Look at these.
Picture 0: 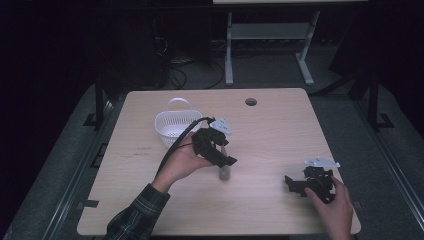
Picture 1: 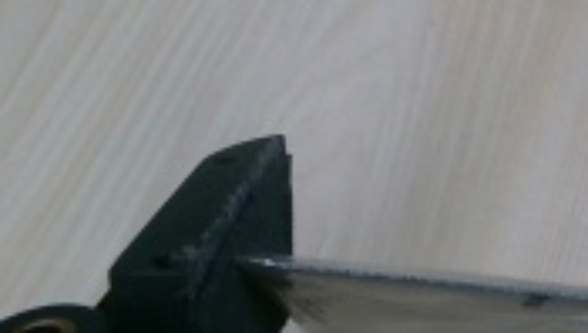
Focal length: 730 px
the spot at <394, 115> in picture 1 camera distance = 9.9 in
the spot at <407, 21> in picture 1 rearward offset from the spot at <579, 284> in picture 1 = 1.5 in
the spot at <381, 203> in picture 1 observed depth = 9.5 in
